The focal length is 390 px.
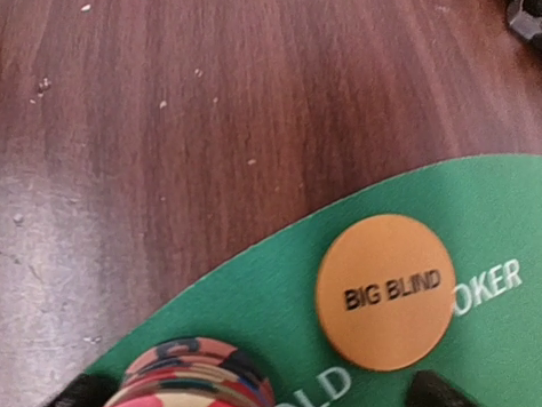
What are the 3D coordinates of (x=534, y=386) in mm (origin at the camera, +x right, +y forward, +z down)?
(109, 122, 75)

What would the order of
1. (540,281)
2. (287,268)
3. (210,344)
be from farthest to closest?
(540,281), (287,268), (210,344)

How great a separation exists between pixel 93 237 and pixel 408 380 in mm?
108

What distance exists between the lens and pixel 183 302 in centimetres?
10.4

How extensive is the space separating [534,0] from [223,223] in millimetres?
182

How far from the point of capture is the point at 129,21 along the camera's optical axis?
12.2 cm

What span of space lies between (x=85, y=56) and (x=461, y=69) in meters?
0.151

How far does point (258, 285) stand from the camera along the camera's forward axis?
0.359 ft

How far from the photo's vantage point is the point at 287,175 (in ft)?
0.396

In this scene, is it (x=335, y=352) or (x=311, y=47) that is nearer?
(x=335, y=352)

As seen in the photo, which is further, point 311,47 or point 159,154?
point 311,47

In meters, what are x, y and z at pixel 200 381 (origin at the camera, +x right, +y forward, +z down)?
(-0.013, 0.069, 0.034)

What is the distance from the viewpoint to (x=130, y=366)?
0.089m

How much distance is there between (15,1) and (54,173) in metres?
0.078

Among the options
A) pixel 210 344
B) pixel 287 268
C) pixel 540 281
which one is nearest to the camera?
pixel 210 344

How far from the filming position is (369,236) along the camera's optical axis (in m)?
0.116

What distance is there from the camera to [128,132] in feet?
0.371

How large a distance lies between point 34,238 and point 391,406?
0.122 m

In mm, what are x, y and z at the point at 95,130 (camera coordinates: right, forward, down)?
(-54, 111, -22)

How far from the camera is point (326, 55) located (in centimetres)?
13.5

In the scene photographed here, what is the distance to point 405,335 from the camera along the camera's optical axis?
11.1cm

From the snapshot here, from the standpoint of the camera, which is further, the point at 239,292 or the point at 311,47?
the point at 311,47
